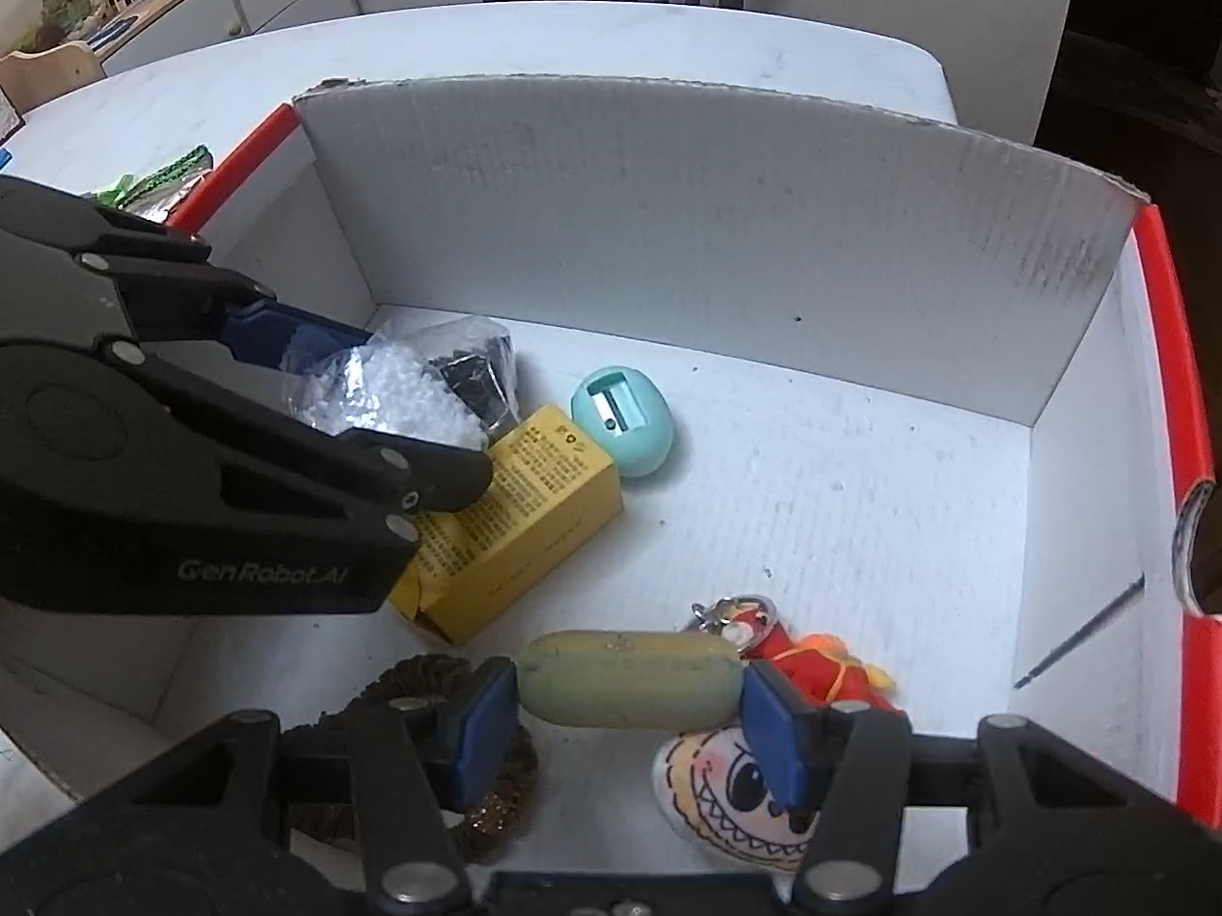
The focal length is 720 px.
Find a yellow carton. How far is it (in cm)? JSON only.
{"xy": [555, 491], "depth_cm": 20.0}
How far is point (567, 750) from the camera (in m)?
0.194
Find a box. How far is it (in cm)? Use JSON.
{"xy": [914, 338], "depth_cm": 21.9}
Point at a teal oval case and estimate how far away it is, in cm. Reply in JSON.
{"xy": [613, 404], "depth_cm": 22.8}
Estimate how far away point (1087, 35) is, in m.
1.812
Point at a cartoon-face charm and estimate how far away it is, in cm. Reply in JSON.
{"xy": [710, 787], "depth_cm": 14.7}
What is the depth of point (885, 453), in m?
0.232
